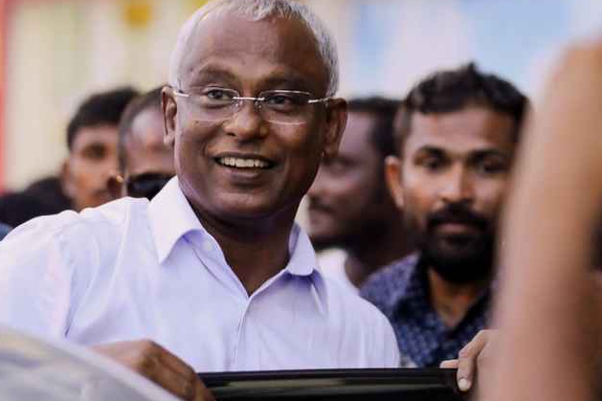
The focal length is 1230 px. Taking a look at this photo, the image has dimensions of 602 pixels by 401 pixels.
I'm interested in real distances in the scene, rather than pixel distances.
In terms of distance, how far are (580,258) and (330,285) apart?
5.93 feet

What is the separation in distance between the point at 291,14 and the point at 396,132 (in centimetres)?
175

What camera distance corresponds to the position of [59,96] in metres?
13.0

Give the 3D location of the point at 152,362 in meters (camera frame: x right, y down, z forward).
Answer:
(-0.25, 0.27, 2.07)

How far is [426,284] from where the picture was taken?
4344mm

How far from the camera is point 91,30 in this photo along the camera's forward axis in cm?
1270

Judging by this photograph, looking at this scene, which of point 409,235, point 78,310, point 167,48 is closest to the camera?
point 78,310

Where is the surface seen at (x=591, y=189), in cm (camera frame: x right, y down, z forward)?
(33, -1, 138)

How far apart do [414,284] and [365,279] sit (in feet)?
4.17

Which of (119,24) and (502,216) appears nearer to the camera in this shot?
(502,216)

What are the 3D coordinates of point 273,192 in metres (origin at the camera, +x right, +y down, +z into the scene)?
(-0.07, -0.02, 3.03)

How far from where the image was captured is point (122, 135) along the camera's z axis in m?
4.72

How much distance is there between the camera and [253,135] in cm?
301

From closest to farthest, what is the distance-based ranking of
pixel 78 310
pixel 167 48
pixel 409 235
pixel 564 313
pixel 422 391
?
pixel 564 313, pixel 422 391, pixel 78 310, pixel 409 235, pixel 167 48

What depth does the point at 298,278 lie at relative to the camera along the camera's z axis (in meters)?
3.10

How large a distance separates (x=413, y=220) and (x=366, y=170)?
1.24 metres

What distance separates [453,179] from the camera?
435cm

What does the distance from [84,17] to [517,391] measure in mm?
11825

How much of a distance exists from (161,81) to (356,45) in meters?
2.61

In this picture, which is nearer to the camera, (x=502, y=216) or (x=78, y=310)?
(x=78, y=310)

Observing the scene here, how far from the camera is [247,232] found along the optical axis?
306 cm

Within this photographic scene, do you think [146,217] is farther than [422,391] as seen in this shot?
Yes

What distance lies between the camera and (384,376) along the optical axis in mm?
2182
